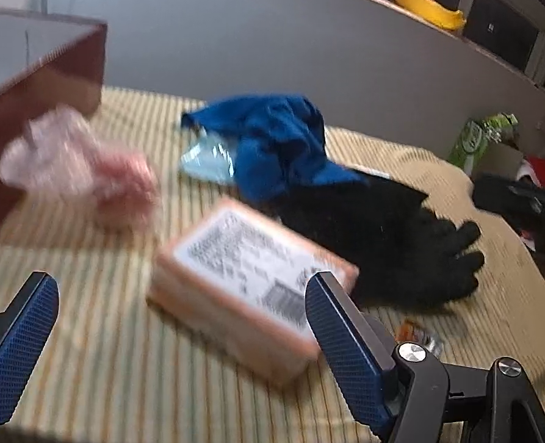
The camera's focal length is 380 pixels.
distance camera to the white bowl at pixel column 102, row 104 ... White bowl not visible.
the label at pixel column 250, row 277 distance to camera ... 8.5 inches.
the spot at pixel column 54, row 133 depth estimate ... 8.9 inches.
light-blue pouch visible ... Yes.
